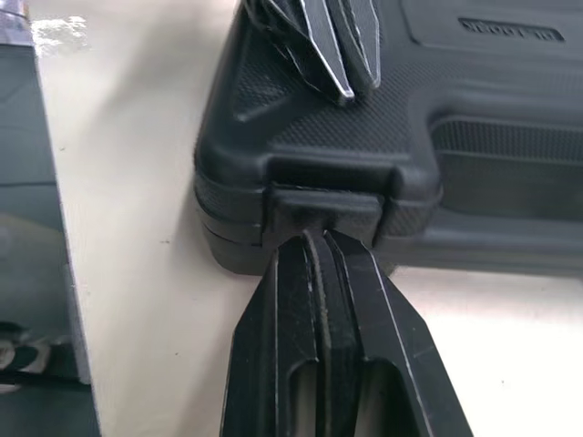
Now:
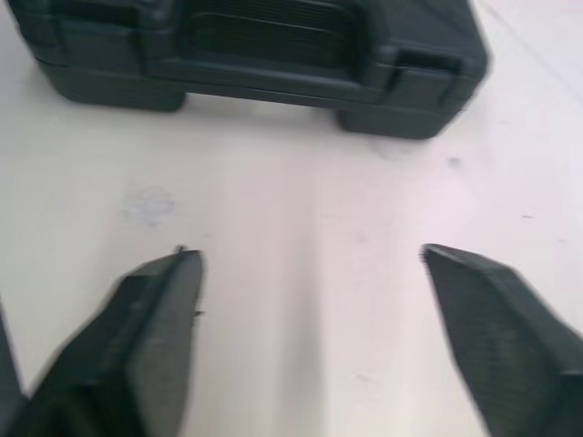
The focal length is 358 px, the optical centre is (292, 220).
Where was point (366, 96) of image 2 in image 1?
out of view
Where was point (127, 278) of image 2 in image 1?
on the gripper
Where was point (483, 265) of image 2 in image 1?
on the gripper
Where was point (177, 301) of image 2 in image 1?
on the gripper
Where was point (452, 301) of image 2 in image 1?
on the gripper
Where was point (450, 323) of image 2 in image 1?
on the gripper
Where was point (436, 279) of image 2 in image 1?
on the gripper
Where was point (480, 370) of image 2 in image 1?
on the gripper
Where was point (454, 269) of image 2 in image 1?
on the gripper
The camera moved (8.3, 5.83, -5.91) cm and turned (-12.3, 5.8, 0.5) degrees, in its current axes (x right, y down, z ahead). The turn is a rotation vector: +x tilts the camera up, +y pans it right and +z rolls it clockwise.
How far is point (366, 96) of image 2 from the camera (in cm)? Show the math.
Same point in image 1: out of view, so can't triangulate
Depth: about 16.4 cm
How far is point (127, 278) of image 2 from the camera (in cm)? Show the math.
Same point in image 1: it moves with the camera, so can't triangulate
Depth: about 7.4 cm
